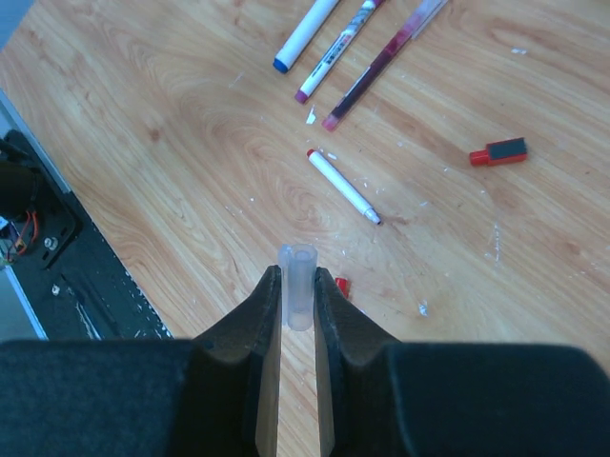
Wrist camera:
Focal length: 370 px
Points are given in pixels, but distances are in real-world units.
The estimated distance from the spot at pixel (355, 196) to the spot at pixel (494, 105) is twelve centimetres.
The spot at pixel (114, 429) has a depth from the camera of three centimetres.
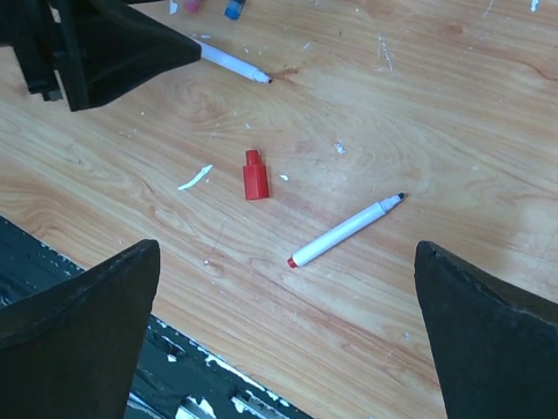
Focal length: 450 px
The estimated distance from the spot at pixel (250, 304) to the spot at pixel (307, 32) is nineteen centimetres.
The spot at pixel (12, 21) has a depth from the camera of twenty centimetres.
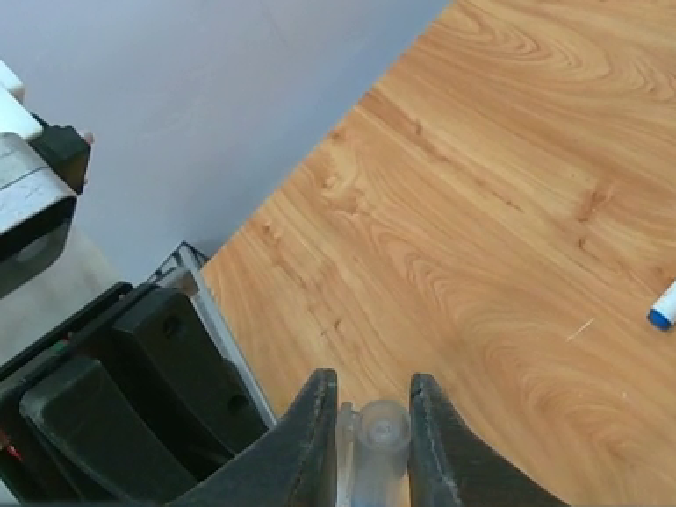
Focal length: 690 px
The estimated distance from the spot at pixel (664, 448) to the spot at pixel (496, 188) is twenty-five centimetres.
The spot at pixel (518, 439) has a depth from the camera of forty-one centimetres.
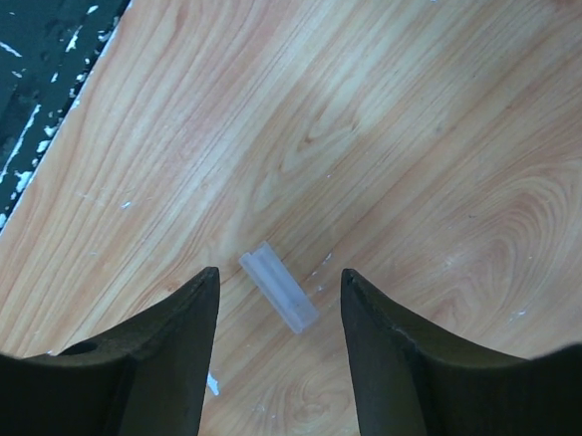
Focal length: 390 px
The estimated distance from the spot at pixel (303, 128) to the spot at pixel (299, 99) is one centimetre.
The spot at pixel (180, 184) has a depth from the camera of sixteen centimetres.
